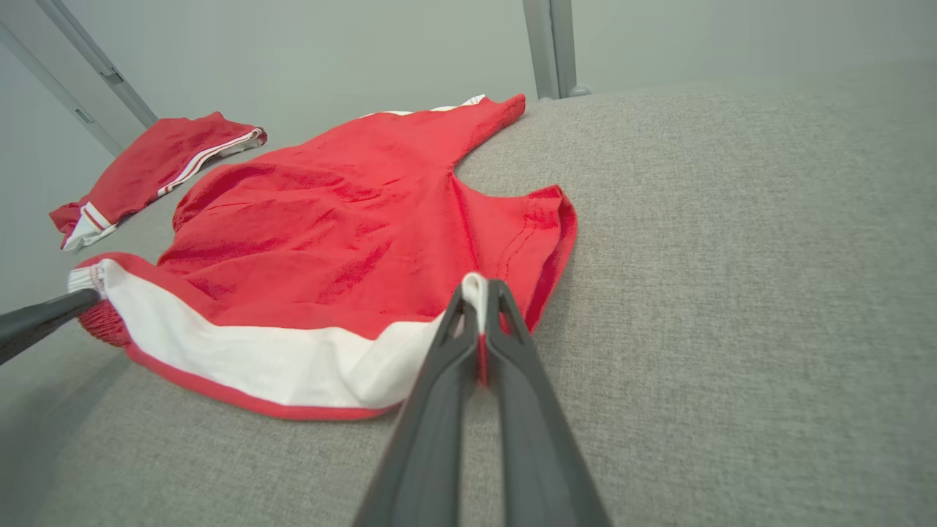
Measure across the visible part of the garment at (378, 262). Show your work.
Physical span ≈ 23.9 cm
Opposite edges: (127, 350), (566, 197)
Span in pixels = √((566 - 127)² + (350 - 197)²) = 465 px
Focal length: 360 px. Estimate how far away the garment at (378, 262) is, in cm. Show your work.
Distance from the camera = focal length · physical span / span in pixels = 360 · 23.9 / 465 = 18.5 cm
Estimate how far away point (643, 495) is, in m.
0.104
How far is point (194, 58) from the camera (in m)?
0.718
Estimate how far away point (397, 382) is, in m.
0.121
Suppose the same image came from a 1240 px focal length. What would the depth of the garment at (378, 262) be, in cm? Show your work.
Distance from the camera = focal length · physical span / span in pixels = 1240 · 23.9 / 465 = 63.7 cm
